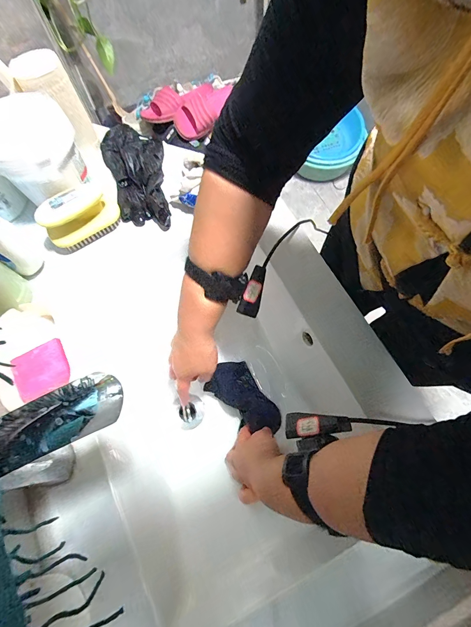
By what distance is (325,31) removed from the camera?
0.835 ft

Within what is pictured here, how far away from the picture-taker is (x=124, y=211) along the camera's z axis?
0.509 metres

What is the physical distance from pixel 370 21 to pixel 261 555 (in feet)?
1.645

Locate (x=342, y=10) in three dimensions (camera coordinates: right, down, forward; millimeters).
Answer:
(85, -241, 244)

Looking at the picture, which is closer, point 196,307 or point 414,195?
point 414,195

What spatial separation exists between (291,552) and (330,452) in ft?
0.513

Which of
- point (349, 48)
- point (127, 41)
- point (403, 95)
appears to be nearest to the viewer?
point (403, 95)

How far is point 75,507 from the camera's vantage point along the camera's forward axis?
1.198 ft

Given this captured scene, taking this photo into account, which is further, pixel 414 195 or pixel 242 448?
pixel 242 448

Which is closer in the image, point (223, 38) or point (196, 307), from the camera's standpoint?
point (196, 307)

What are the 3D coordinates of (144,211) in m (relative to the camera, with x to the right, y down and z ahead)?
(-0.152, -0.171, 0.510)

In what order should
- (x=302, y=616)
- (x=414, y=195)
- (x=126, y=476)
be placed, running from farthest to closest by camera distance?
(x=126, y=476) > (x=302, y=616) > (x=414, y=195)

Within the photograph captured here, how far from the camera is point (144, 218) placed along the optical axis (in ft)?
1.658

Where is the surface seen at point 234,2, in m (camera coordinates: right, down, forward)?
(-0.004, -1.242, 1.220)

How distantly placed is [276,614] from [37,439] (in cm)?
30.7

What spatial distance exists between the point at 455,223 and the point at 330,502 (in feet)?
0.814

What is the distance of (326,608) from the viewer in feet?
1.060

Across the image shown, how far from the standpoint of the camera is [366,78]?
0.186 meters

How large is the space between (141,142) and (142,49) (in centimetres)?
101.8

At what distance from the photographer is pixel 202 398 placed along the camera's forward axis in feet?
1.812

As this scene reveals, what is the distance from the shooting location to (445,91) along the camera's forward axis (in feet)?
0.495

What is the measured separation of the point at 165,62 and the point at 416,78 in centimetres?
150.6

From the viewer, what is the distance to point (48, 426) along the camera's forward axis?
0.242 m
